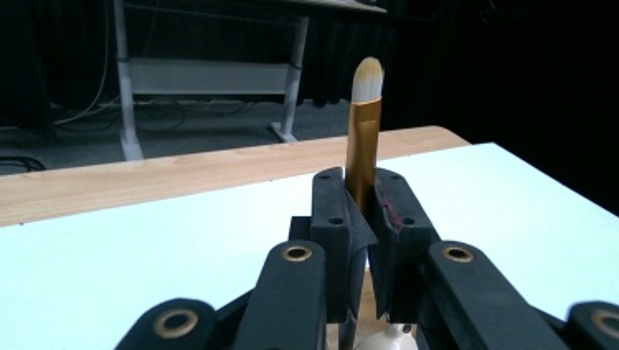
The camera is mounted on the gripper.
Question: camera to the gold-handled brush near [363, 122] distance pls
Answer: 95 millimeters, roughly.

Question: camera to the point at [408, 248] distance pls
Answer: 77 millimeters, roughly.

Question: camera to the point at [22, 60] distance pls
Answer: 1224 millimeters, roughly.

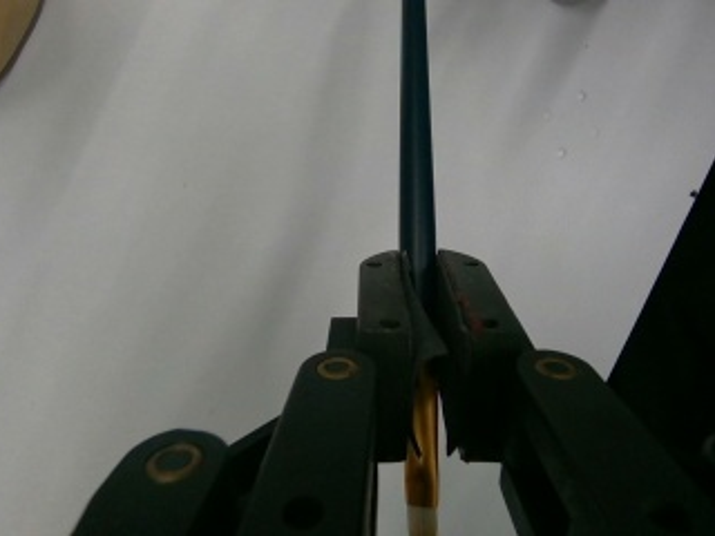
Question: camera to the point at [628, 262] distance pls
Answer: 184 millimeters, roughly.

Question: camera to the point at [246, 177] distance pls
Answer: 183 millimeters, roughly.

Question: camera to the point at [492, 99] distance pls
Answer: 180 millimeters, roughly.

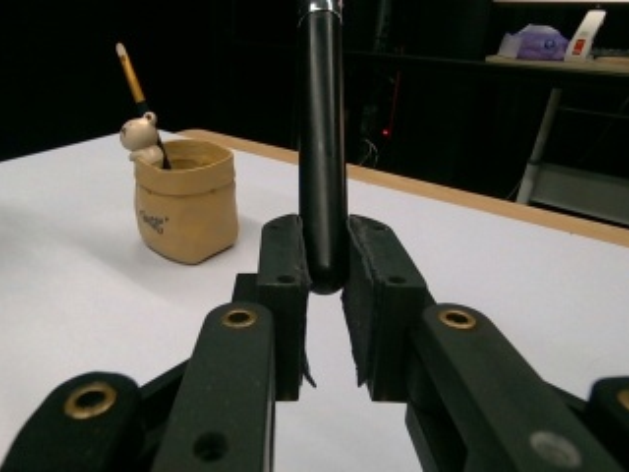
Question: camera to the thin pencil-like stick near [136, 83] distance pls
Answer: 311 millimeters, roughly.

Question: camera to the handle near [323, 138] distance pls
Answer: 97 millimeters, roughly.

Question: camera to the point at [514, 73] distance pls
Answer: 1002 millimeters, roughly.

